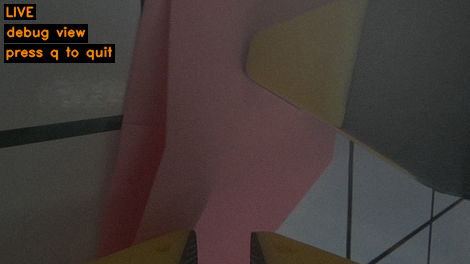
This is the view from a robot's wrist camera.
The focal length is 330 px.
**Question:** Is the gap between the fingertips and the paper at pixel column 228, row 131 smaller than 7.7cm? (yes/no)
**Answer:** yes

